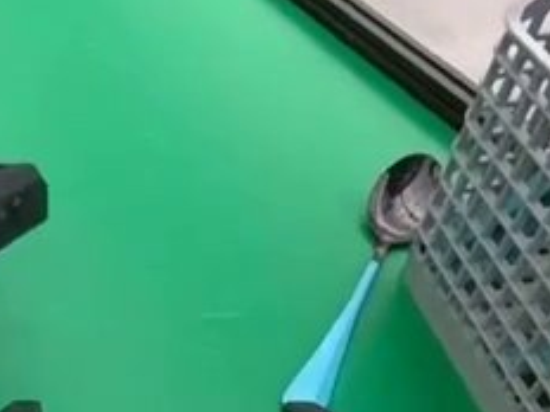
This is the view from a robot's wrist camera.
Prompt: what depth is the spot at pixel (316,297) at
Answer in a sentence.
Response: The depth is 369 millimeters.

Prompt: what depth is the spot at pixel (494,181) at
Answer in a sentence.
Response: The depth is 320 millimeters.

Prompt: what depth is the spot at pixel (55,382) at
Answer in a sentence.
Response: The depth is 305 millimeters.

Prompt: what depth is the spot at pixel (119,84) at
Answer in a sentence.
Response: The depth is 471 millimeters.

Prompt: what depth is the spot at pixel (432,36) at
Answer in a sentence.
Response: The depth is 2397 millimeters.

